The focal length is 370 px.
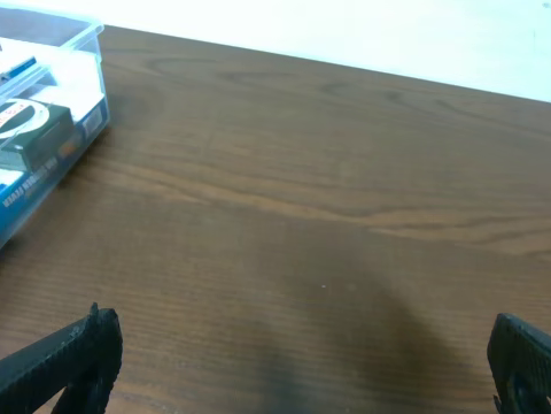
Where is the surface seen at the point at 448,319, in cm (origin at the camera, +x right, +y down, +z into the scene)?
(12.7, 8.2, 26.5)

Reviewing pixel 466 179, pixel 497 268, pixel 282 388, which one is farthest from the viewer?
pixel 466 179

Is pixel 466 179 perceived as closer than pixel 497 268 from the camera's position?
No

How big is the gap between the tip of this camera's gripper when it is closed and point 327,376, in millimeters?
155

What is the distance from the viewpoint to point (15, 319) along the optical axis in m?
0.244

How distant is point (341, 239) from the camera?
31.3cm

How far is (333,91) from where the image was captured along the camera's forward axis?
0.508 meters

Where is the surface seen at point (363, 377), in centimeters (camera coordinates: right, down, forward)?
(5.6, 10.7, 23.1)

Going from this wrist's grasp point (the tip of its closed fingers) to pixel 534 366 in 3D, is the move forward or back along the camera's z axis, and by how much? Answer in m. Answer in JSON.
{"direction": "back", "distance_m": 0.022}

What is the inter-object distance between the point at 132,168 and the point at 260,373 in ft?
0.733

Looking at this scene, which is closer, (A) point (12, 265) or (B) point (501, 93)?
(A) point (12, 265)

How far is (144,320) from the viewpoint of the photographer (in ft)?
0.817

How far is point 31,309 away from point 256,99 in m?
0.327

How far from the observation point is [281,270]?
286 mm

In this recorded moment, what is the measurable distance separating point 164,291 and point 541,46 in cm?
59.8

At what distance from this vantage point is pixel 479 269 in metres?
0.300

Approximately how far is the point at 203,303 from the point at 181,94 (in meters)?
0.291

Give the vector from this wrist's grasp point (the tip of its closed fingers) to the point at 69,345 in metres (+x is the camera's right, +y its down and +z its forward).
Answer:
(-0.048, -0.007, -0.018)

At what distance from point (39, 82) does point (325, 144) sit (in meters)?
0.281

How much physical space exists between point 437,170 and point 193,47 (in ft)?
1.301

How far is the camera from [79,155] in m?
0.357

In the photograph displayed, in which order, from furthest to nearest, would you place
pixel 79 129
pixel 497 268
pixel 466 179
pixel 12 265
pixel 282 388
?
pixel 466 179 → pixel 79 129 → pixel 497 268 → pixel 12 265 → pixel 282 388

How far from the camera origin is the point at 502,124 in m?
0.487

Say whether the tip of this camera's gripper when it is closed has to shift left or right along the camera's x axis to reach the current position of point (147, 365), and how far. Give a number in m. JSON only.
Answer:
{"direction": "left", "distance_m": 0.083}

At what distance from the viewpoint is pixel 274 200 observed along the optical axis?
0.341 metres

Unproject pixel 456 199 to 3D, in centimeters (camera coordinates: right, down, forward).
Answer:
(18.4, -0.8, 36.4)

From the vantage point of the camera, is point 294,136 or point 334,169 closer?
point 334,169
